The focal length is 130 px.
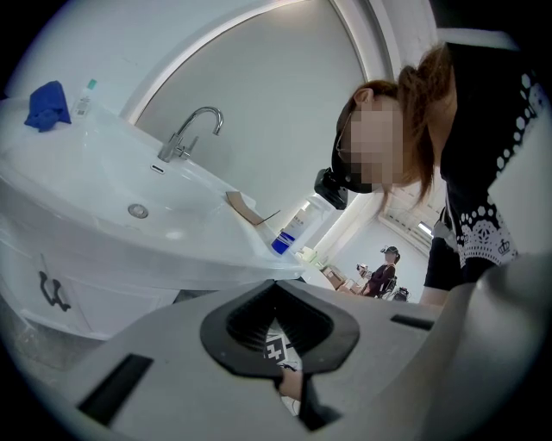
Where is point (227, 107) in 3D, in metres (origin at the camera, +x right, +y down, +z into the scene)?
(-0.245, -0.597, 0.547)

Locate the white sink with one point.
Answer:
(78, 171)

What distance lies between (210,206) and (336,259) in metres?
3.472

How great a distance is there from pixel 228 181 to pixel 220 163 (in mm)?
134

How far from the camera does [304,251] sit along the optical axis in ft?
7.709

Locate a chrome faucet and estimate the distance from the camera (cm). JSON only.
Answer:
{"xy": [170, 149], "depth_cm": 36.6}

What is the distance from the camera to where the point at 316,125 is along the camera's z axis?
2.929 ft

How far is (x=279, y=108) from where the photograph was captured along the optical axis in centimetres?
68.5

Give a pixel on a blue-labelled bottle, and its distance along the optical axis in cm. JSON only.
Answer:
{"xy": [293, 232], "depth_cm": 43.6}

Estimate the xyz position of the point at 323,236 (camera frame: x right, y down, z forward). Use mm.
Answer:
(915, 319, 2265)

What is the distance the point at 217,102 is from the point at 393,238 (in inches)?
190.94

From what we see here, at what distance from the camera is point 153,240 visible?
0.124 metres

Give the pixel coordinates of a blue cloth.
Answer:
(48, 105)

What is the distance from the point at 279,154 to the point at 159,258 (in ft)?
3.103

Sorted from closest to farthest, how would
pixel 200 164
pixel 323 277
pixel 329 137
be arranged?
pixel 200 164 < pixel 329 137 < pixel 323 277

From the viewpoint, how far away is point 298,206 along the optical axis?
1.392 meters

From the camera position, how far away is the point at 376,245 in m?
3.311

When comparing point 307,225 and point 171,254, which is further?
point 307,225

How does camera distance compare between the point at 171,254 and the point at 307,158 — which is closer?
the point at 171,254

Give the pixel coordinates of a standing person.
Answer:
(379, 276)

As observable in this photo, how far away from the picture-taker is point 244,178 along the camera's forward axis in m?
0.867

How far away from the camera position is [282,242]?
0.445 metres
